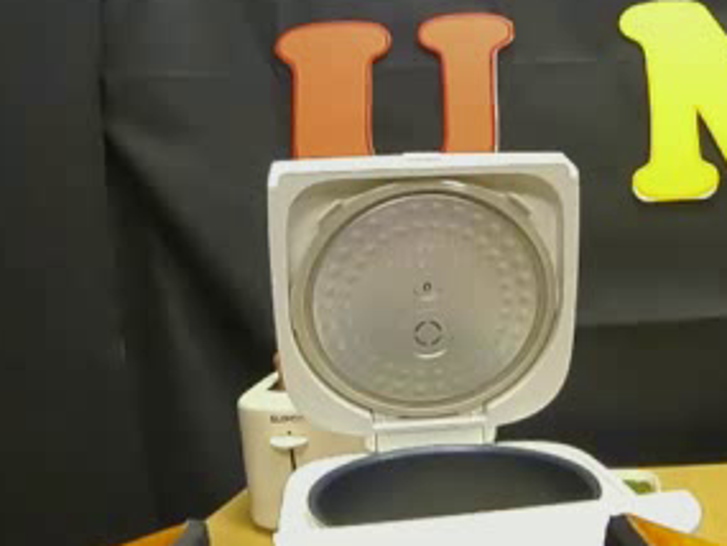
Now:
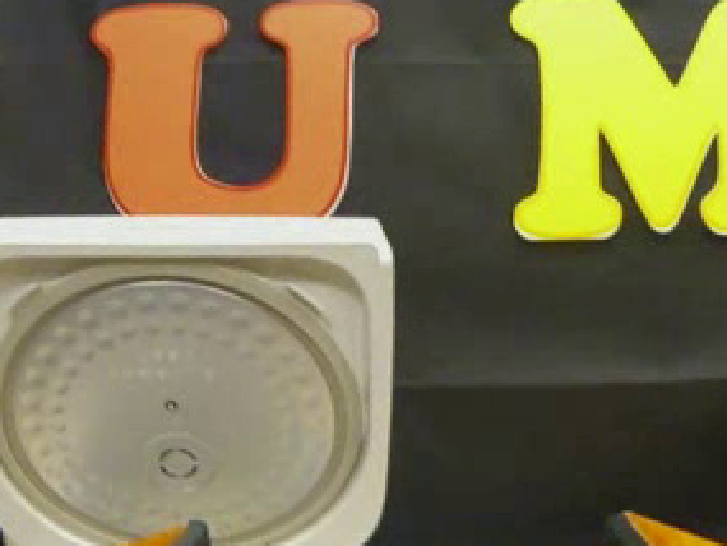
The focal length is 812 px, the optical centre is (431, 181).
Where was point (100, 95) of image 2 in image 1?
[287, 99]
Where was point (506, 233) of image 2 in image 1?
[626, 197]
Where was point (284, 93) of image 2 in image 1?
[441, 90]
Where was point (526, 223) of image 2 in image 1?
[642, 188]
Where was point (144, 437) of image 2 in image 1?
[404, 314]
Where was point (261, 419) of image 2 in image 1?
[488, 299]
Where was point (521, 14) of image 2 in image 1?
[628, 20]
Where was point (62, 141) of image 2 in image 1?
[256, 138]
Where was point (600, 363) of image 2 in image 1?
[709, 300]
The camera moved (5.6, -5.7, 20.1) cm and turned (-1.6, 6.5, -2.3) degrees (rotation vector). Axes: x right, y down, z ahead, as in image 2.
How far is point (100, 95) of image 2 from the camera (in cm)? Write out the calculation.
Match in image 1: (287, 99)
Lens distortion: too large to triangulate
Depth: about 82.8 cm
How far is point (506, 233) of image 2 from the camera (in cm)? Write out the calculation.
Match in image 1: (626, 197)
Lens distortion: too large to triangulate
Depth: about 81.5 cm
